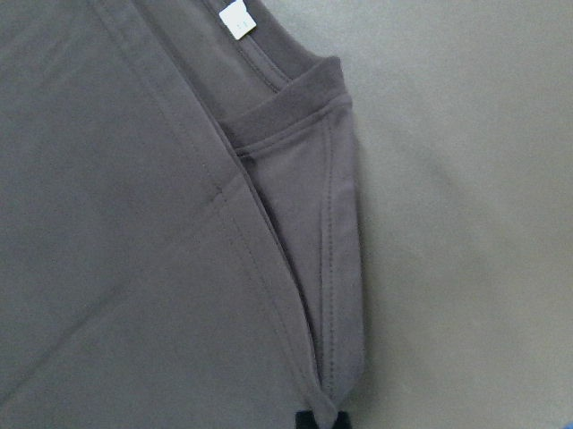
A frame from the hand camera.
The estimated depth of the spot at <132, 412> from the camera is 21.0 cm.
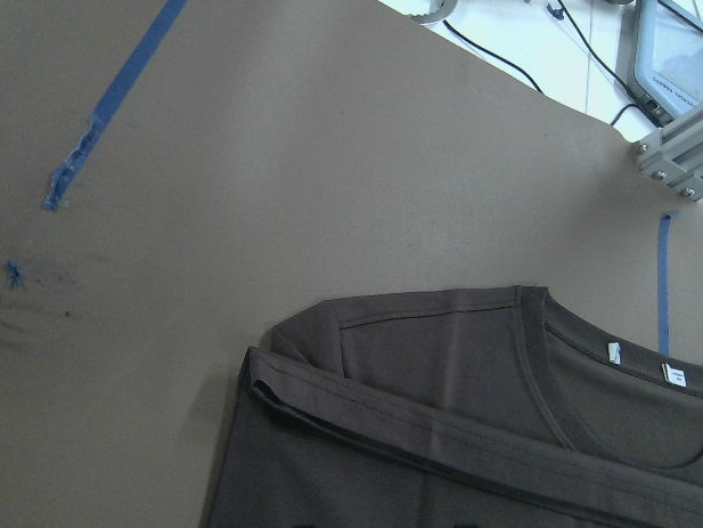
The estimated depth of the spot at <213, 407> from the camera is 25.3 cm.
